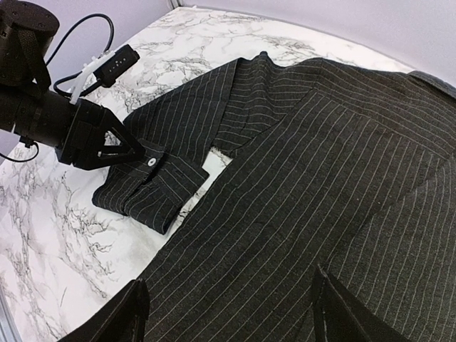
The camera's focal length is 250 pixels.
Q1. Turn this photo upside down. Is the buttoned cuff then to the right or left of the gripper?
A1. right

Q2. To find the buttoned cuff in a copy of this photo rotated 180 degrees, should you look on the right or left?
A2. right

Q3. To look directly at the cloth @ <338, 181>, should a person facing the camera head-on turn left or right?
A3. left

